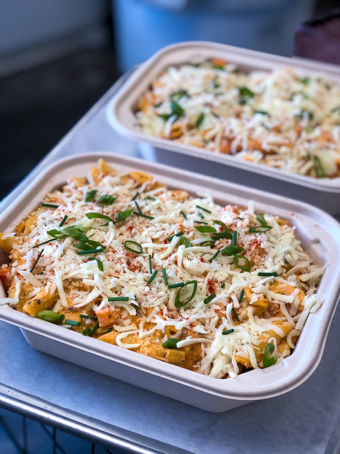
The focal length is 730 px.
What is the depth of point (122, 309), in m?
0.438
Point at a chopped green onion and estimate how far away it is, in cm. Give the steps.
Location: (187, 300)
Edges: (175, 306), (196, 280)
Size in the image = √((196 − 175)² + (306 − 280)²) = 33 px
Real size ≈ 2.0 cm
Depth = focal length × real size ÷ size in the image = 730 × 2.0 ÷ 33 = 44.2 cm
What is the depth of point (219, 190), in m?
0.519
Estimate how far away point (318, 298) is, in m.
0.444
